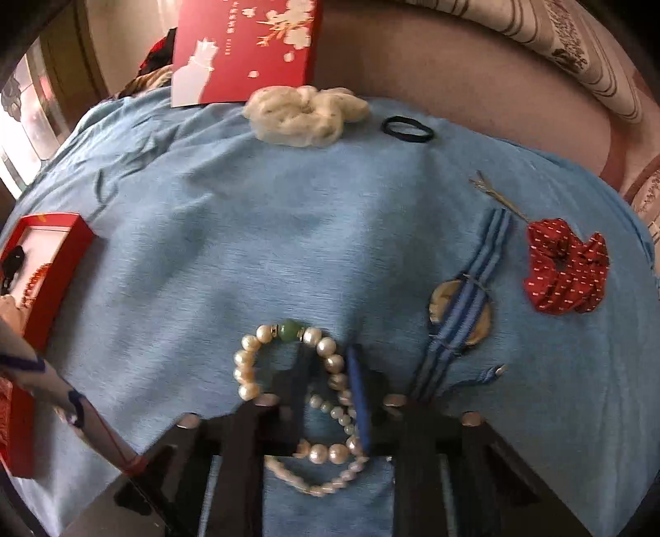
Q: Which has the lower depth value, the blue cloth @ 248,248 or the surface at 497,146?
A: The blue cloth @ 248,248.
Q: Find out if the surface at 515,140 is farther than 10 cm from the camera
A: Yes.
